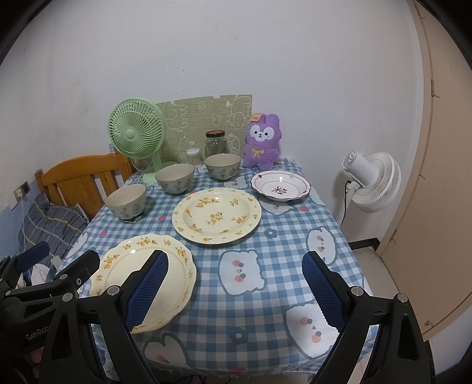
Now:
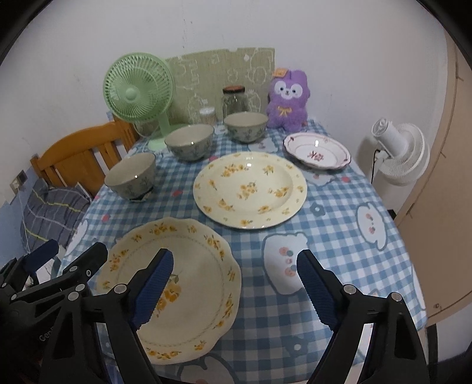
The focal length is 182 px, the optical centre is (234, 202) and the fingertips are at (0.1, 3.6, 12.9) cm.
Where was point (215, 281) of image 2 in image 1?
[179, 279]
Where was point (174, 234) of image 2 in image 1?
[154, 245]
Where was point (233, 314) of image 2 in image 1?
[186, 299]
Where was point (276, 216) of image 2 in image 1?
[230, 236]
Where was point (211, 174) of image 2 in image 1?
[188, 204]
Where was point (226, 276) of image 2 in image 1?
[187, 275]
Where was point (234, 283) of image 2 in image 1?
[190, 279]
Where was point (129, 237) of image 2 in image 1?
[120, 246]
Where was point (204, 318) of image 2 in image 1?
[168, 305]
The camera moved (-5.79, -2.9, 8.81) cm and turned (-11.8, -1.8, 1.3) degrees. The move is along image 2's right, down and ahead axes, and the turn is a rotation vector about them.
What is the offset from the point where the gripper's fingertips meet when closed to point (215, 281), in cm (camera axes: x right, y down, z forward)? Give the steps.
Match in image 1: (179, 279)
Lens distortion: too large to triangulate
Depth by eye ≈ 22.2 cm
Right of the camera ≈ -2.6 cm
Down from the camera ≈ 10.2 cm
From the fingertips = (right, down, depth) - fingertips = (-2.6, 10.2, 22.2) - (0.1, 3.6, 12.9) = (-2.7, 6.6, 9.3) cm
Would closing now pinch that exact spot? no
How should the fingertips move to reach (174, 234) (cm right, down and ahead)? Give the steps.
Match in image 1: (154, 245)
Lens distortion: too large to triangulate
Depth by eye ≈ 27.3 cm
Right of the camera ≈ -9.5 cm
Down from the camera ≈ 4.9 cm
From the fingertips = (right, down, depth) - fingertips = (-9.5, 4.9, 27.3) - (0.1, 3.6, 12.9) = (-9.6, 1.3, 14.4) cm
Would closing now pinch that exact spot? no
